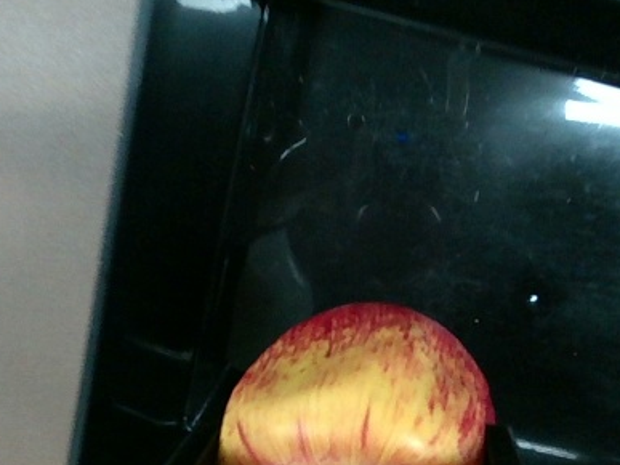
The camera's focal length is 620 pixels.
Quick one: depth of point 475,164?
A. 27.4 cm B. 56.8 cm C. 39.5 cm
A
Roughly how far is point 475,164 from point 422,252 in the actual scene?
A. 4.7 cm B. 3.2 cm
A
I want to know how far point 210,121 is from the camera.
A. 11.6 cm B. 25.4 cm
B
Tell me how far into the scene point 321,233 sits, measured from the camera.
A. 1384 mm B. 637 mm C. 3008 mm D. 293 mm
D
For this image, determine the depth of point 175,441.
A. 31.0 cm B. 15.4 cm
A
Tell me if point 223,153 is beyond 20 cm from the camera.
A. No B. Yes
B
